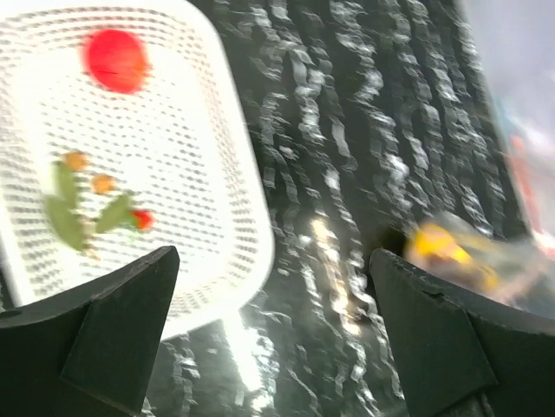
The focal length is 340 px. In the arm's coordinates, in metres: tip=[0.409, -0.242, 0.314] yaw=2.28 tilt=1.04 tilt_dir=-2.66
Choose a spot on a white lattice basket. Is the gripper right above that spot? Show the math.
White lattice basket: pixel (217, 261)
Going straight down, the gripper lands at: (193, 255)
Error right in the image ≈ 0.030 m
Error up in the image ≈ -0.007 m
Image right, in the arm's axes = (cos(yaw), sin(yaw)) = (cos(2.28), sin(2.28)) = (-0.651, 0.759)
Image up, in the arm's axes = (-sin(yaw), cos(yaw)) = (-0.759, -0.651)
Move = error right * image right + error up * image up = 0.030 * (-0.651, 0.759) + (-0.007) * (-0.759, -0.651) = (-0.014, 0.027) m
Goal = tip + move = (0.409, -0.242) + (-0.014, 0.027) = (0.395, -0.215) m
Distance to move = sqrt((-0.014)^2 + 0.027^2) = 0.030 m
Lined up (within 0.02 m)? 0.030 >= 0.02, so no
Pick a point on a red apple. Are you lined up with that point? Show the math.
Red apple: pixel (117, 59)
Going straight down, the gripper lands at: (193, 255)
Error right in the image ≈ -0.096 m
Error up in the image ≈ 0.208 m
Image right, in the arm's axes = (cos(yaw), sin(yaw)) = (cos(2.28), sin(2.28)) = (-0.651, 0.759)
Image up, in the arm's axes = (-sin(yaw), cos(yaw)) = (-0.759, -0.651)
Move = error right * image right + error up * image up = -0.096 * (-0.651, 0.759) + 0.208 * (-0.759, -0.651) = (-0.095, -0.208) m
Goal = tip + move = (0.409, -0.242) + (-0.095, -0.208) = (0.314, -0.450) m
Distance to move = sqrt((-0.095)^2 + (-0.208)^2) = 0.229 m
Lined up (within 0.02 m)? 0.229 >= 0.02, so no
